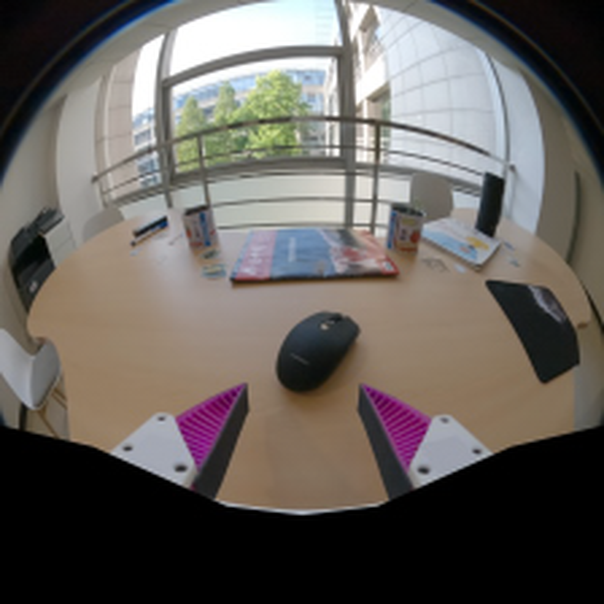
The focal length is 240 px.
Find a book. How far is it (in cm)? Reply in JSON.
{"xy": [276, 254], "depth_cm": 42.9}
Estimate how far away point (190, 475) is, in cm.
5.9
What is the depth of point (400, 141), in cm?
132.3
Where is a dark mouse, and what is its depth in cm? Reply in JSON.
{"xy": [316, 343], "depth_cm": 22.5}
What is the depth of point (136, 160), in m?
1.426
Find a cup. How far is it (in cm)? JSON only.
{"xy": [405, 222], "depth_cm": 39.3}
